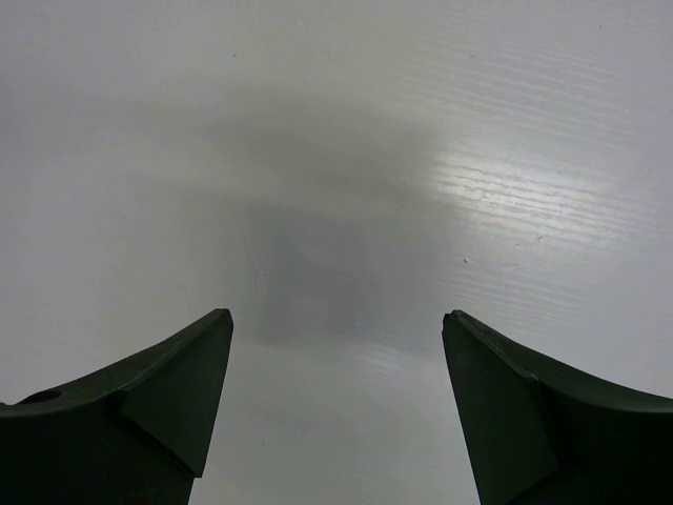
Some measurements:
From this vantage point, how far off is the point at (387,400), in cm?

25.8 cm

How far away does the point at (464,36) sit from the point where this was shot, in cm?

21.2 cm

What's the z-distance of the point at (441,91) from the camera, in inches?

8.6 in

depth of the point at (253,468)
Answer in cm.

28.3 cm

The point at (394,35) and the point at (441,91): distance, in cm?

3.8 cm

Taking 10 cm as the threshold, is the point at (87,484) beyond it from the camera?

nope

